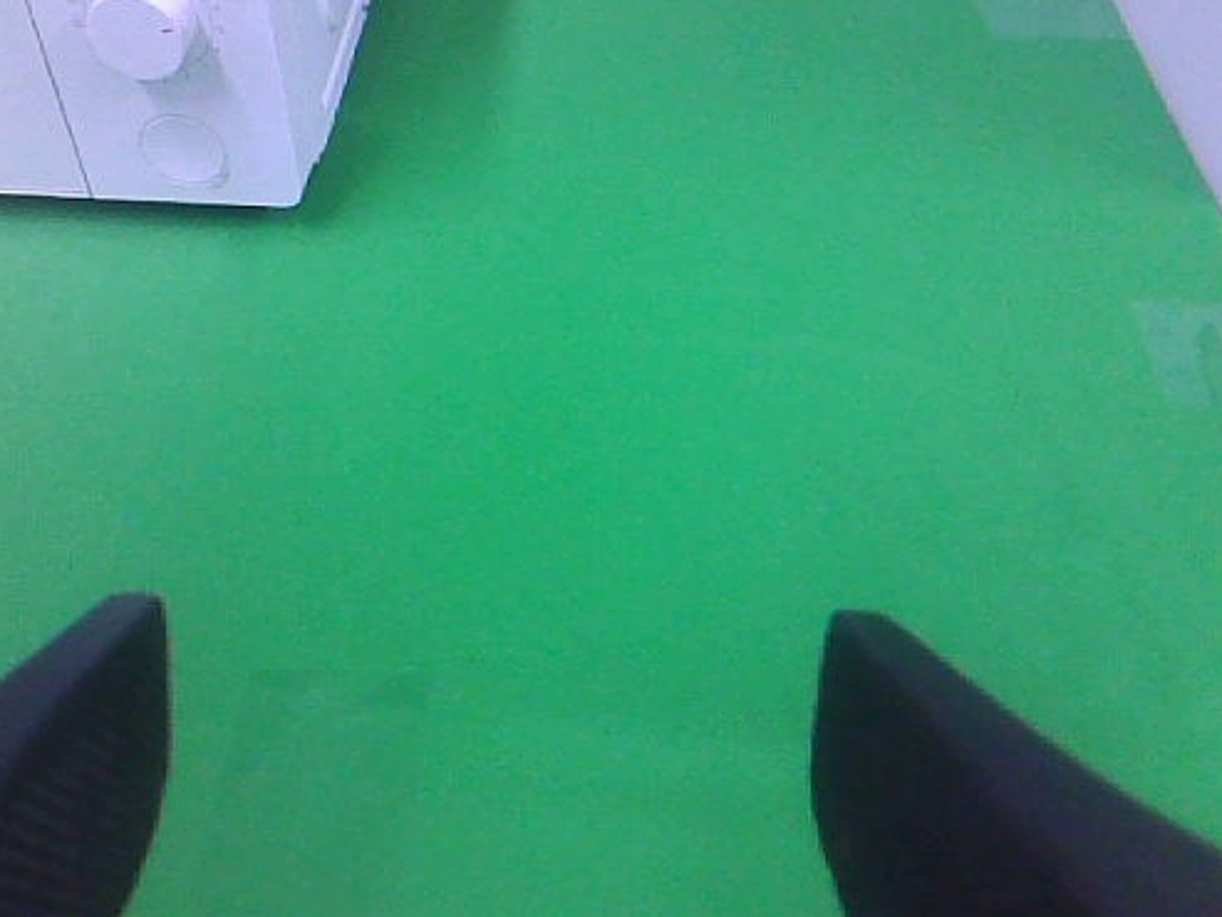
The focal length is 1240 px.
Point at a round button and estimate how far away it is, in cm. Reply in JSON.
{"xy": [182, 144], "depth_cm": 50.5}
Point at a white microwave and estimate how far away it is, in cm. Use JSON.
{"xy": [110, 8], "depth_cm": 44.5}
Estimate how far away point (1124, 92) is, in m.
0.60
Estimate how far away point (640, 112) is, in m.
0.59
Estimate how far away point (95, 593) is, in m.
0.41
